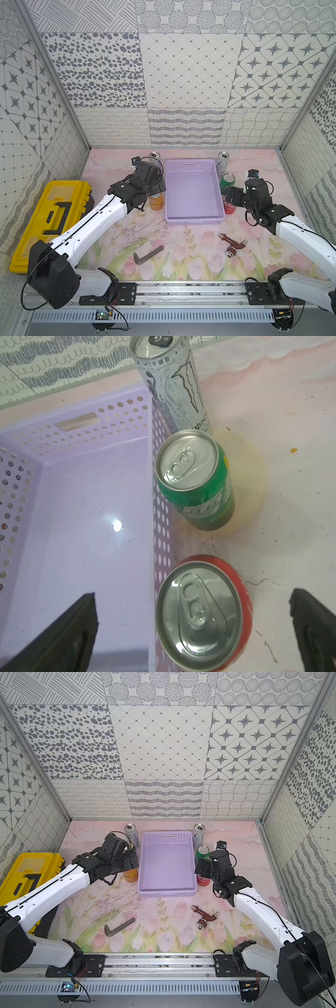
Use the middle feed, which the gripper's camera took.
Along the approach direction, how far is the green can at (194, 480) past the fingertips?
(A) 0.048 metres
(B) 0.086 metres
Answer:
B
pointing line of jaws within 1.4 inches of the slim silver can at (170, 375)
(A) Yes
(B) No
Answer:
B
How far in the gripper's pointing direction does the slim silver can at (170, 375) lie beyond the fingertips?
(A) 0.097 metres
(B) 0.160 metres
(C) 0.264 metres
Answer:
B
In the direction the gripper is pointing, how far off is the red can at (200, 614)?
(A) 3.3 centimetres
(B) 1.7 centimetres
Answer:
B
